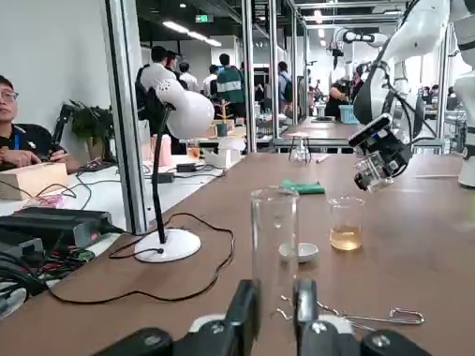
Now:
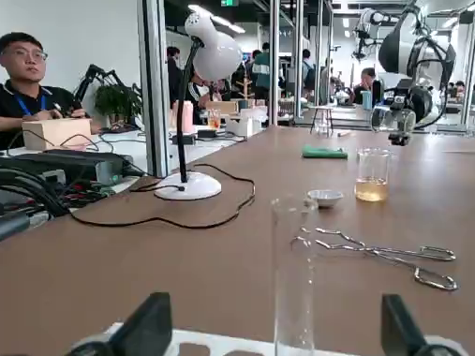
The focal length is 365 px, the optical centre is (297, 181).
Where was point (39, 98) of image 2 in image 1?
[12, 138]
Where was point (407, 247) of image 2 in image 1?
[378, 313]
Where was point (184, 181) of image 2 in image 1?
[162, 241]
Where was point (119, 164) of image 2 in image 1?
[97, 223]
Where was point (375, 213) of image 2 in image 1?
[350, 263]
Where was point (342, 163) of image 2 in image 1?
[320, 199]
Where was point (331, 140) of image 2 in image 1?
[309, 168]
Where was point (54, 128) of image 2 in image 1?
[30, 177]
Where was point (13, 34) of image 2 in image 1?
out of view
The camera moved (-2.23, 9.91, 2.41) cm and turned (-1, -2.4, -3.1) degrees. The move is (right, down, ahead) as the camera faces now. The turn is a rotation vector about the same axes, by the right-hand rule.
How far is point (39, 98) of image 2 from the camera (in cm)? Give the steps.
Same point in image 1: (12, 138)
Lens distortion: small
Corrected for the turn = (12, 138) rotated by (1, 2.4, 3.1) degrees = (38, 118)
Disparity in y = 118 − 98 = 20 px
Pixels from centre = 118 − 181 = -63 px
Depth = (focal length × move down − pixels from centre × move ahead) / disparity = (365 × 9.91 − (-63) × 2.41) / 20 = (3617.15 − (-151.83)) / 20 = 3768.98 / 20 = 188.4 cm
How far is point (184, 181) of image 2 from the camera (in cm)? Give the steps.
Same point in image 1: (162, 241)
Lens distortion: small
Corrected for the turn = (162, 241) rotated by (1, 2.4, 3.1) degrees = (177, 227)
Disparity in y = 227 − 181 = 46 px
Pixels from centre = 227 − 181 = 46 px
Depth = (focal length × move down − pixels from centre × move ahead) / disparity = (365 × 9.91 − 46 × 2.41) / 46 = (3617.15 − 110.86) / 46 = 3506.29 / 46 = 76.2 cm
